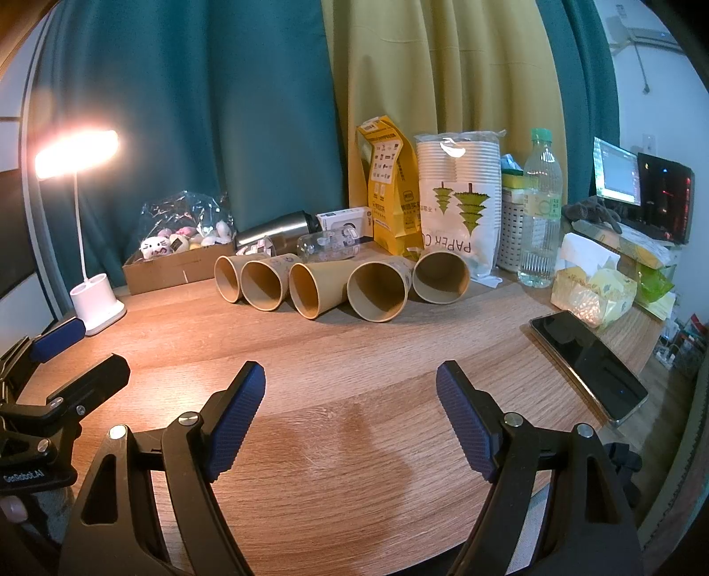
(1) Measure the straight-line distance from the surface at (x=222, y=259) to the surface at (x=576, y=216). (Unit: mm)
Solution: roughly 585 millimeters
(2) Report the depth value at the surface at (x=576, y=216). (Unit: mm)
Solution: roughly 333 millimeters
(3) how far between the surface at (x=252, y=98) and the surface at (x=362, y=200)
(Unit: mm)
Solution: roughly 331 millimeters
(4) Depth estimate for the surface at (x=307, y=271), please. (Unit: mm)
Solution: roughly 342 millimeters
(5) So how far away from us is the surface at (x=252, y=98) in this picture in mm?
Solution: roughly 413 millimeters
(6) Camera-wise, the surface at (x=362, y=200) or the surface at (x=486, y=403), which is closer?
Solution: the surface at (x=486, y=403)
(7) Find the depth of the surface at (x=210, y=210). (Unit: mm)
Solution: roughly 510 millimeters
